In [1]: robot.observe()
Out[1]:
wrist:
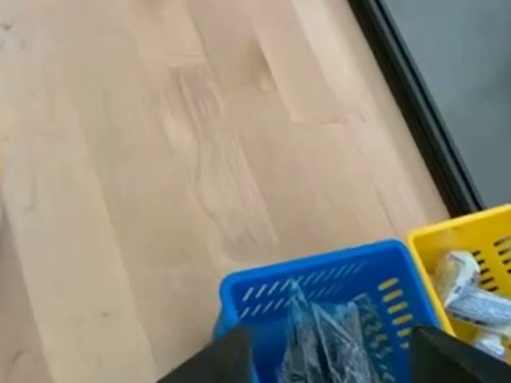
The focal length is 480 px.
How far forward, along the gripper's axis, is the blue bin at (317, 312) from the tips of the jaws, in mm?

approx. 103 millimeters

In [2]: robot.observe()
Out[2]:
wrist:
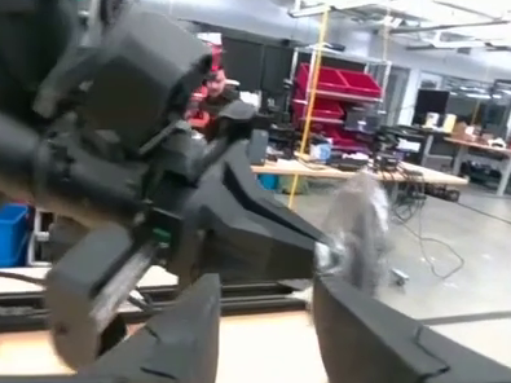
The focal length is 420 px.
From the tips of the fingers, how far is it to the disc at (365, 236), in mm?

approx. 70 millimeters

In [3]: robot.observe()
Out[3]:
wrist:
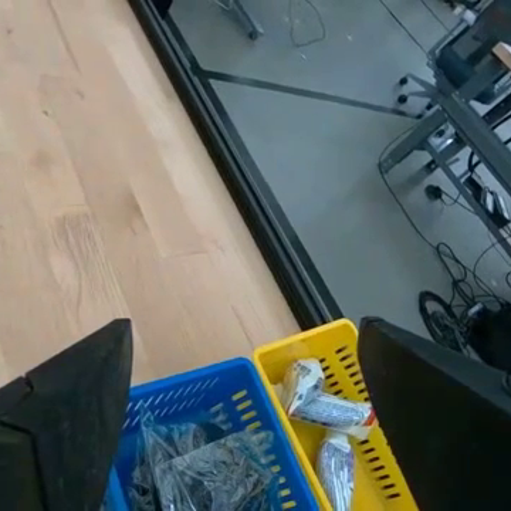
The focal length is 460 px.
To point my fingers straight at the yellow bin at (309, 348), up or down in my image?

down

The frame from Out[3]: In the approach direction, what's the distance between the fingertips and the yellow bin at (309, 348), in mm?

approx. 207 millimeters

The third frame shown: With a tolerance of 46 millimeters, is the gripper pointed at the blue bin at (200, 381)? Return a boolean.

false

